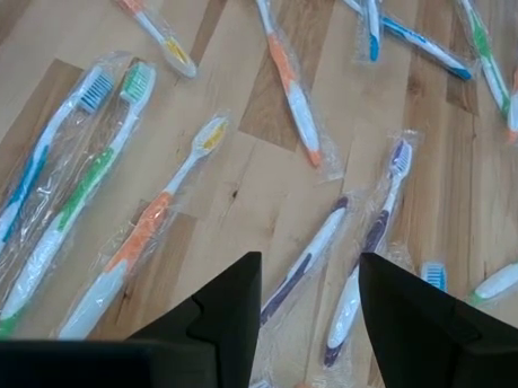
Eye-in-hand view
If the photo is cropped starting at the upper edge, would the orange-and-white toothbrush at pixel (97, 299) be removed before the purple-and-white toothbrush at pixel (401, 164)?
no
If a tool must reach the orange-and-white toothbrush at pixel (97, 299) from the side facing the purple-and-white toothbrush at pixel (401, 164), is that right or left, from the camera's view?
right
If the blue-and-white toothbrush at pixel (91, 91) is handed over to where the purple-and-white toothbrush at pixel (401, 164) sits, which way does it travel in the image, right or left?
right
If a point cloud filter discards everything nearer than a cutoff distance, which of the orange-and-white toothbrush at pixel (97, 299) or the purple-and-white toothbrush at pixel (401, 164) could survive while the other is cut?
the purple-and-white toothbrush
A list sorted from nearest to farthest from the camera puts the purple-and-white toothbrush at pixel (401, 164) before the orange-and-white toothbrush at pixel (97, 299). Is that order correct or wrong?
wrong
On which side of the blue-and-white toothbrush at pixel (91, 91), right or left as the camera sees it, should a brace go so it doesn't tip when the gripper pulls it sideways?
right
